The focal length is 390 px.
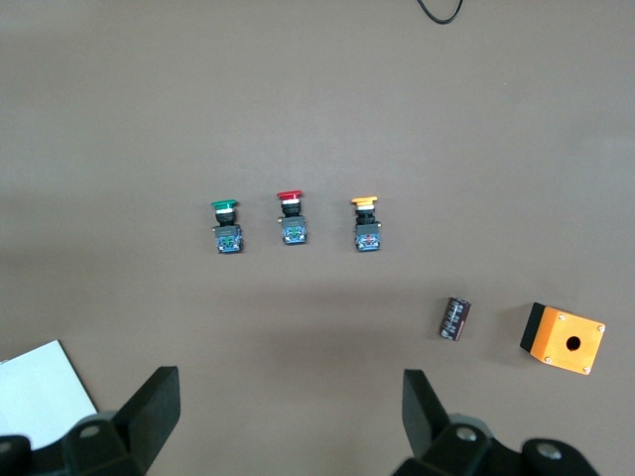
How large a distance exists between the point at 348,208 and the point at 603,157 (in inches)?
15.72

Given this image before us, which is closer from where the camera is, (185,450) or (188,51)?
(188,51)

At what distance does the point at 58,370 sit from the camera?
58.8 cm

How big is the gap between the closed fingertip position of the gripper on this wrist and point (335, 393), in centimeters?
49.3

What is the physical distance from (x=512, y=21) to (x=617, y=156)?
0.857 ft

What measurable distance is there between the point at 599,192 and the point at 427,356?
1.211 ft

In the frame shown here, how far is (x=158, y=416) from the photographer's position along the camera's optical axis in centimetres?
13.0

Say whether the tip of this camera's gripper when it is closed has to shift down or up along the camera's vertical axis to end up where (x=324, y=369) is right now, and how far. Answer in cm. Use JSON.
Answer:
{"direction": "down", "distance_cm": 14.9}

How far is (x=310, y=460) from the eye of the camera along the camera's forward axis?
0.627 meters

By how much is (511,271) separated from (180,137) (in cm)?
55.6

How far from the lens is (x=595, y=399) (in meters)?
0.613

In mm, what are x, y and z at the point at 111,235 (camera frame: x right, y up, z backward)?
(-329, 6, -602)

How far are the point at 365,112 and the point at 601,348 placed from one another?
1.736 ft

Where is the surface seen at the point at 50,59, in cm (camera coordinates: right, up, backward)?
(-41.3, 27.5, -58.2)

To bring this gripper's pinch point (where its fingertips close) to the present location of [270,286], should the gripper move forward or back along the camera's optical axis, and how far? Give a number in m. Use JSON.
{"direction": "forward", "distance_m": 0.442}

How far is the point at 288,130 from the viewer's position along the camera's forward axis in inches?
23.10

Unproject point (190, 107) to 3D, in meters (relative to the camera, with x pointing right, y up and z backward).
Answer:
(-0.199, 0.202, -0.586)

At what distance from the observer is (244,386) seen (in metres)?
0.618

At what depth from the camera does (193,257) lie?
604 mm

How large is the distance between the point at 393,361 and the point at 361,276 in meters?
0.147

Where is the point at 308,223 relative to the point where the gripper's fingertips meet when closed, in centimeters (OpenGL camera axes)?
(-0.8, 8.4, -43.4)

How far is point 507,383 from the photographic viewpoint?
24.12 inches

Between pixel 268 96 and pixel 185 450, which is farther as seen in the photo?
pixel 185 450

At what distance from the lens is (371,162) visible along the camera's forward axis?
0.589 meters
